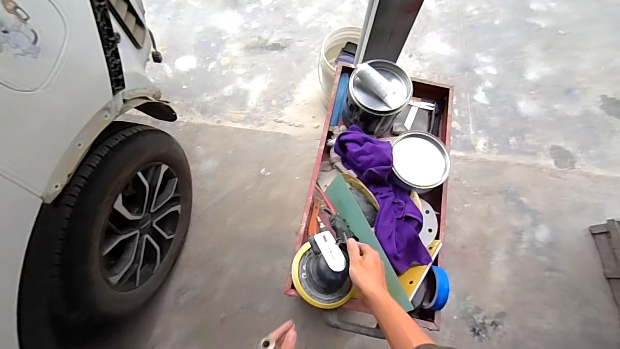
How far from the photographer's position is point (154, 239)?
1.126 m

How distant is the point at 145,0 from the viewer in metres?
1.888

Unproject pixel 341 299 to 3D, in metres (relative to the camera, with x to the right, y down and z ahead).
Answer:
(0.068, 0.268, 0.604)

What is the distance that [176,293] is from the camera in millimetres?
1252

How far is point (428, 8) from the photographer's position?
185.5cm

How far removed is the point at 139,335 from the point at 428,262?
1.209 metres

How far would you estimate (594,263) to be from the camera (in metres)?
1.321

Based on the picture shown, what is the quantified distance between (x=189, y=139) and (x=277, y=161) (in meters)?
0.523

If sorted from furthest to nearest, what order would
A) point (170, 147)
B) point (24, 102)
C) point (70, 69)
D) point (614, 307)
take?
point (614, 307) → point (170, 147) → point (70, 69) → point (24, 102)

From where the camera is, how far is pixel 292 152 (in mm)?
1485

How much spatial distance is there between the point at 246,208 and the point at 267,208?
0.104 metres

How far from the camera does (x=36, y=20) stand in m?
0.520

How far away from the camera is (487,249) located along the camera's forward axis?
1.362 m

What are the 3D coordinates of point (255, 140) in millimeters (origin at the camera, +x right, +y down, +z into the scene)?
(-298, -189, 1551)

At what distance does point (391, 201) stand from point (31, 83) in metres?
0.754

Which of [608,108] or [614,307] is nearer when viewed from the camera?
[614,307]

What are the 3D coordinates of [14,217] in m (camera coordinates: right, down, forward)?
(-0.553, 0.080, 0.528)

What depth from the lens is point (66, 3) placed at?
57.3 cm

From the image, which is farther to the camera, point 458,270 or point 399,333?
point 458,270

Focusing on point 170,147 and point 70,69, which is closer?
point 70,69

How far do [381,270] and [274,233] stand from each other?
0.909m

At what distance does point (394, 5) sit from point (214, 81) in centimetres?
130.8

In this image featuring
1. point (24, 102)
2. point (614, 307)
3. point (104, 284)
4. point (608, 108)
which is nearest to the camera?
point (24, 102)
